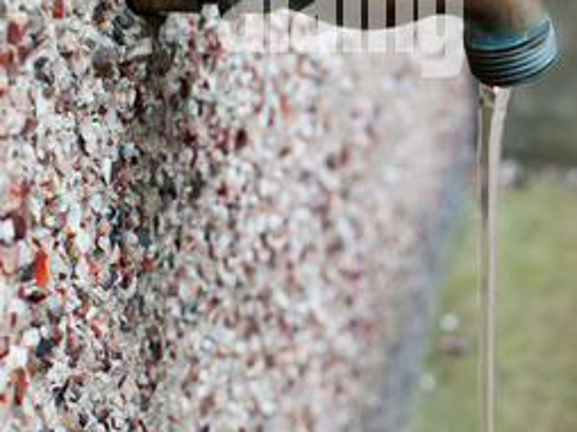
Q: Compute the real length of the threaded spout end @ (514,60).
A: Roughly 2.7 centimetres at its longest.
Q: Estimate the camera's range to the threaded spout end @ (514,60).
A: Somewhere near 61.5 centimetres.
